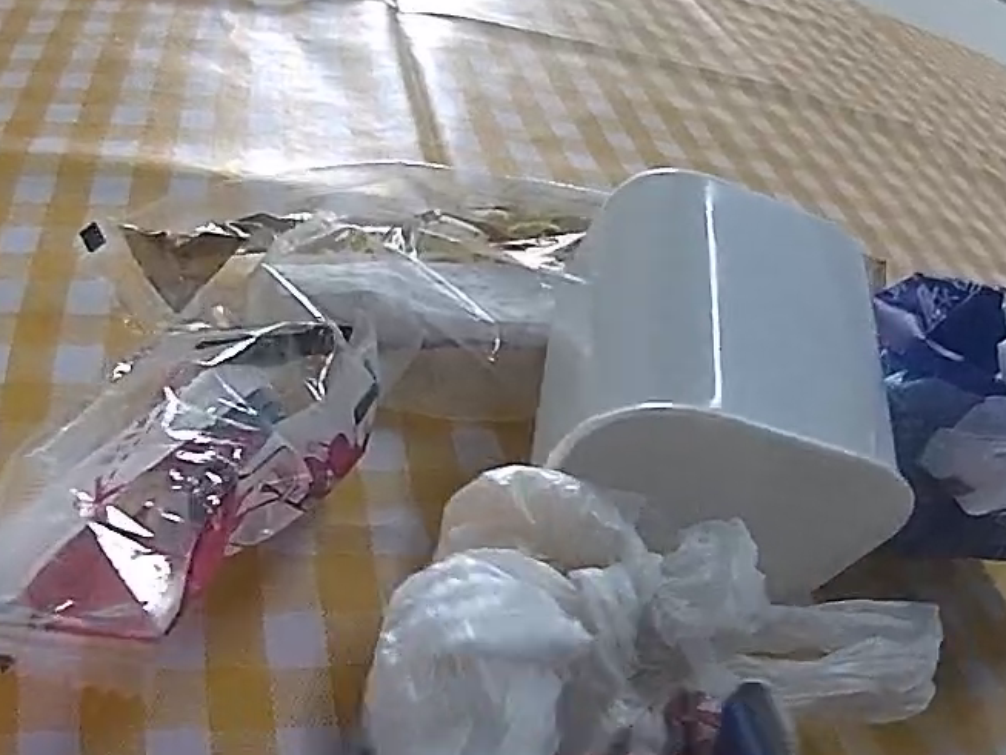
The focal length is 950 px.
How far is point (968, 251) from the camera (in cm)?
38.3
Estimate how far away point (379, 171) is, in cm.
26.7
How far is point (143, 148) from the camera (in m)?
0.242
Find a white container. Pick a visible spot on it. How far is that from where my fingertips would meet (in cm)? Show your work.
Where the fingertips would meet: at (558, 738), depth ≈ 13.1 cm
White container: at (716, 371), depth ≈ 14.3 cm
Ahead = object depth - fingertip depth = 14.3 - 13.1 = 1.2 cm
Right of the fingertips ≈ 2.4 cm
Down from the fingertips ≈ -5.3 cm
Distance = √(ahead² + right² + down²) = √(1.2² + 2.4² + (-5.3)²) = 5.9 cm
